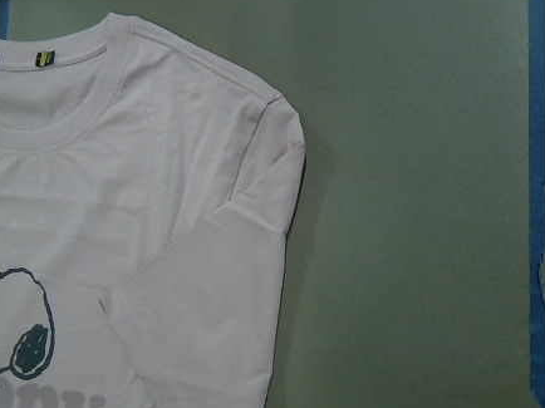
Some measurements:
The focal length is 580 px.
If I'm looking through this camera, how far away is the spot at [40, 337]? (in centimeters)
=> 42.4 centimeters
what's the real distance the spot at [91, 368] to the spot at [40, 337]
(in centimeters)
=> 4.9 centimeters
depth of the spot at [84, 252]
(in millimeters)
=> 422 millimeters
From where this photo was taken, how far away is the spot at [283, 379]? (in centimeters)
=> 35.8 centimeters
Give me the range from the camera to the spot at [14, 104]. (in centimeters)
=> 46.3 centimeters
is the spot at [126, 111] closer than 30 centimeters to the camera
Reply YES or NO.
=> NO
